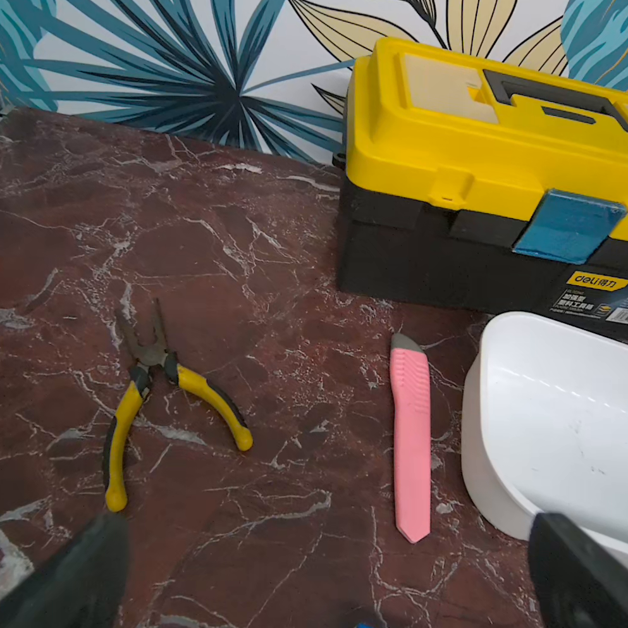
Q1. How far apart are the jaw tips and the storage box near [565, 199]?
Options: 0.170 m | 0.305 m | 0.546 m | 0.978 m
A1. 0.305 m

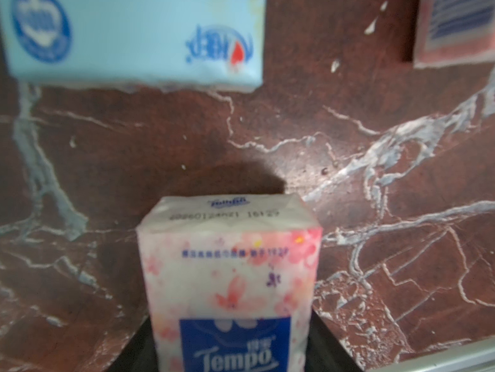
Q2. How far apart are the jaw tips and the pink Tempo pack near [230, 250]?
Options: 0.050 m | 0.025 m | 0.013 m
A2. 0.050 m

